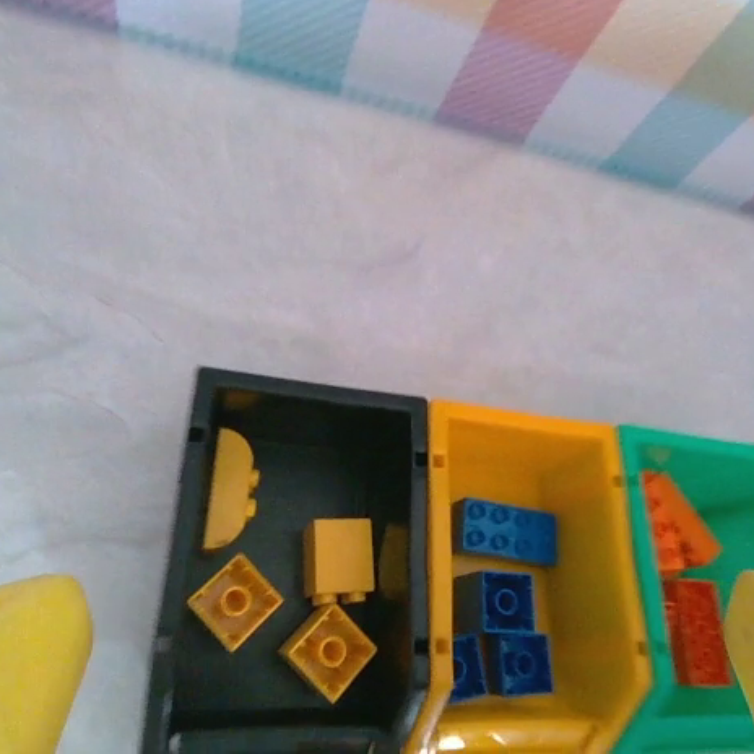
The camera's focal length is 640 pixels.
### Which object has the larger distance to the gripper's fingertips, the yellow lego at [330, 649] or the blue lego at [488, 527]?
The blue lego

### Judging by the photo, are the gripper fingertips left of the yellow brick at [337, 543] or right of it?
Right

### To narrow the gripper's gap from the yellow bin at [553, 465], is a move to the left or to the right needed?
Right

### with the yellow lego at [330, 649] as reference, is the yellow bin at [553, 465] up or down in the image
Up

